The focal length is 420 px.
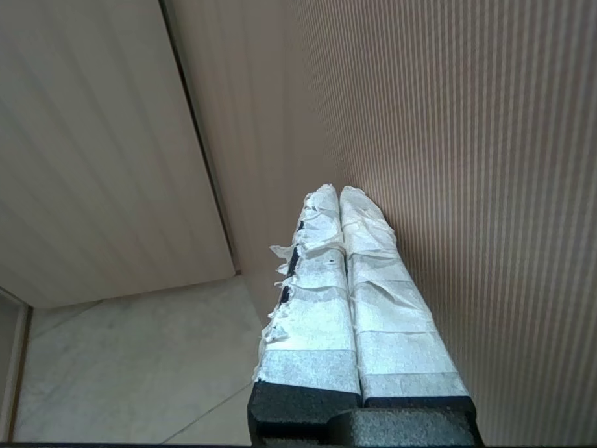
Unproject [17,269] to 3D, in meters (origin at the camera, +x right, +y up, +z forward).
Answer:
(-0.486, -0.078, 0.725)

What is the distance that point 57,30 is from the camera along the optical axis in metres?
0.382

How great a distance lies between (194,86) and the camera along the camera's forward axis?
1.598 feet

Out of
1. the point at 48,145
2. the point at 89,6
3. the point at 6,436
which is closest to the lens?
the point at 89,6

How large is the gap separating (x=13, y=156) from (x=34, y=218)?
141mm

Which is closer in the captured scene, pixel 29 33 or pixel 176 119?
pixel 29 33

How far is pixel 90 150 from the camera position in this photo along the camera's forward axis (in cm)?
51.9

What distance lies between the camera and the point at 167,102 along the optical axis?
1.580 ft

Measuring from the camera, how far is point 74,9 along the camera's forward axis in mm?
370

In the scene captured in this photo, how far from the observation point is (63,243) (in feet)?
2.254

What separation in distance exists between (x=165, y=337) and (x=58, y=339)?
0.232m

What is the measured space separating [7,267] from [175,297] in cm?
33.8

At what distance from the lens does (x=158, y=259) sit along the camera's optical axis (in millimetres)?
802

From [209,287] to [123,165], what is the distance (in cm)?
46.6

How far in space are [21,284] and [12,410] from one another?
253 mm

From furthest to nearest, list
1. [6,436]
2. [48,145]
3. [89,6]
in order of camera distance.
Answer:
[6,436]
[48,145]
[89,6]

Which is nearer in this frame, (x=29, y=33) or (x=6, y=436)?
(x=29, y=33)

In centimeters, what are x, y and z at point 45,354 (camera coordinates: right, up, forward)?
(-53.5, -27.6, 88.2)

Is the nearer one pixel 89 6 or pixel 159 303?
pixel 89 6

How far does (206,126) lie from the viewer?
0.538 m

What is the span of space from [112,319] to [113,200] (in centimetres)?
42.2

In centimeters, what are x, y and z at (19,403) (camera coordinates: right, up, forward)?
(-55.3, -35.6, 82.6)

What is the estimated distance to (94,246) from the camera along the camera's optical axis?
2.346ft
